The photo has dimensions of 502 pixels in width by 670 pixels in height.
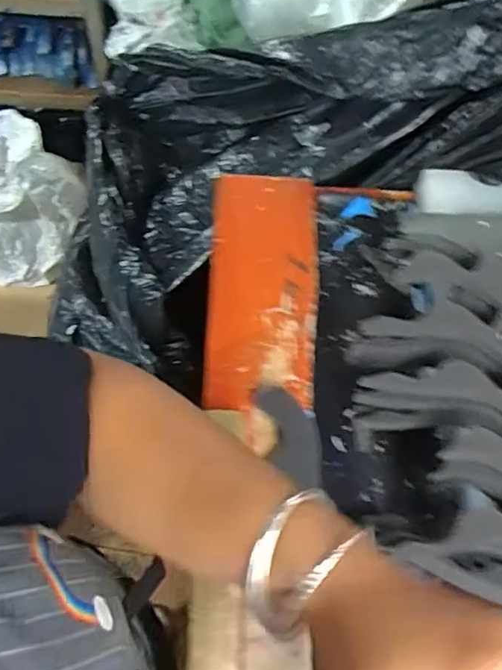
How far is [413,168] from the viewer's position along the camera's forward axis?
692 millimetres

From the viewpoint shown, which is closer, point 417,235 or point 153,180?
point 417,235

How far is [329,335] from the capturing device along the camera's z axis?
0.608 m

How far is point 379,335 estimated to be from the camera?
54.8cm

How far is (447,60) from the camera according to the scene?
0.631m

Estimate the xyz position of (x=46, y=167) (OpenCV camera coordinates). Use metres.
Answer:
(-0.440, -0.362, 1.234)

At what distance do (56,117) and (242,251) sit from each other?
122.6 cm

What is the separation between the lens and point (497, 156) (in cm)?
65.5

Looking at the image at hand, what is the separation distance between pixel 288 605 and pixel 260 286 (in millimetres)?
391

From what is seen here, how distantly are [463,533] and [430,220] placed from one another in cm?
30.0

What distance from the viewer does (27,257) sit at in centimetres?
158.3

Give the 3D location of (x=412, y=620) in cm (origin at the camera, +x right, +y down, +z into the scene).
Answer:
(6.1, 10.7, 22.9)

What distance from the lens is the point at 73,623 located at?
273 millimetres

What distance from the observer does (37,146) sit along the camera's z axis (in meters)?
1.214

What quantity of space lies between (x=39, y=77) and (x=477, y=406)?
1417 millimetres

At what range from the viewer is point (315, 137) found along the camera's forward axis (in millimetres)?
778

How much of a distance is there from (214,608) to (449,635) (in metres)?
0.273

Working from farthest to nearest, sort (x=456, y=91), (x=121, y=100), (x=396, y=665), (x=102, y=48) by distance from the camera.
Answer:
(x=102, y=48) → (x=121, y=100) → (x=456, y=91) → (x=396, y=665)

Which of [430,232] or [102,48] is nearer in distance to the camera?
[430,232]

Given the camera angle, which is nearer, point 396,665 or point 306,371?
point 396,665

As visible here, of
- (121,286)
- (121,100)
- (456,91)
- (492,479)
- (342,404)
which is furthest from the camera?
(121,100)

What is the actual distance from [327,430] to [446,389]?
4.75 inches

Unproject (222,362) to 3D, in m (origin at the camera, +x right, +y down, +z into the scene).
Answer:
(-0.028, 0.026, 0.586)
